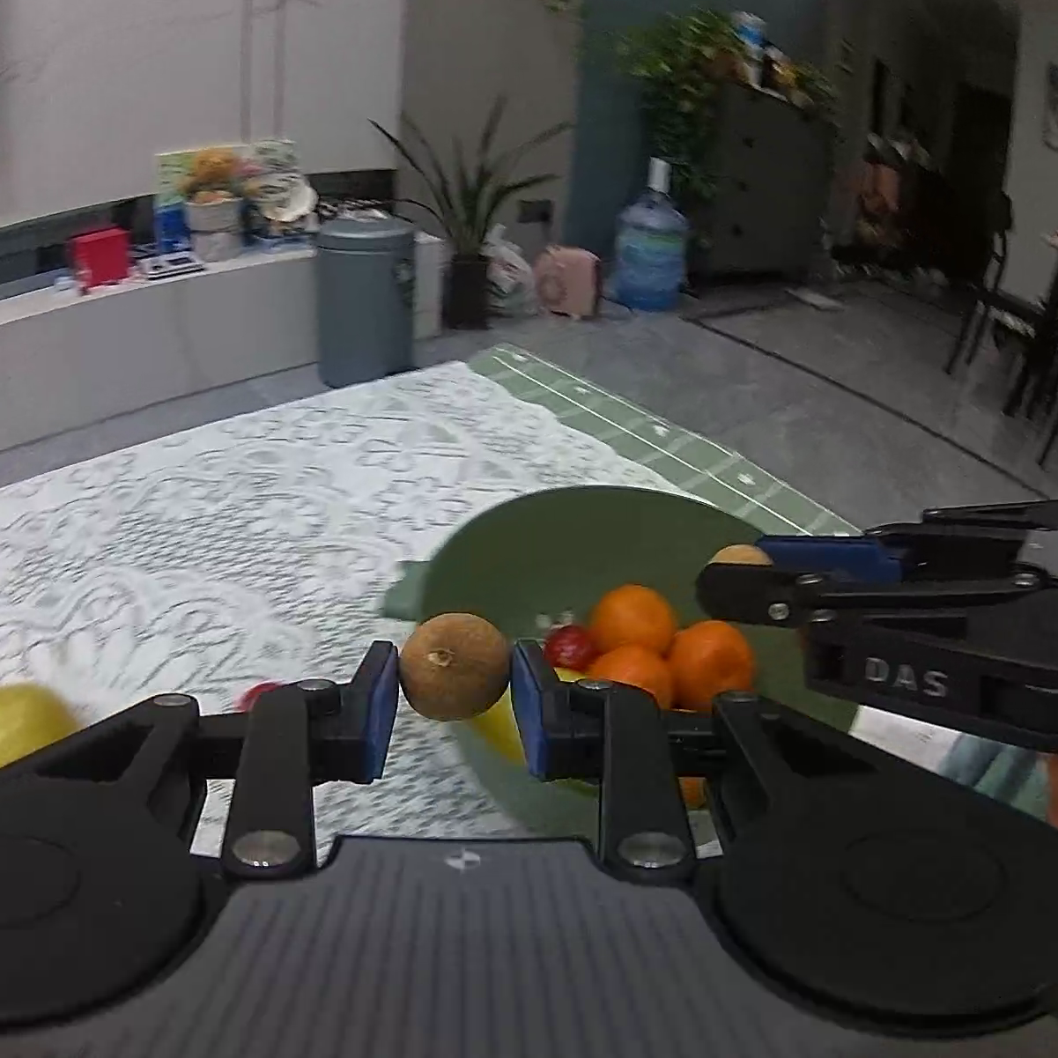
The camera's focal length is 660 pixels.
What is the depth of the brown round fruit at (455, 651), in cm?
14.7
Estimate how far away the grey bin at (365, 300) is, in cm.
159.6
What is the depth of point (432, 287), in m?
1.827
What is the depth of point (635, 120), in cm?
225.0
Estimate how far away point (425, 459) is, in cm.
51.5
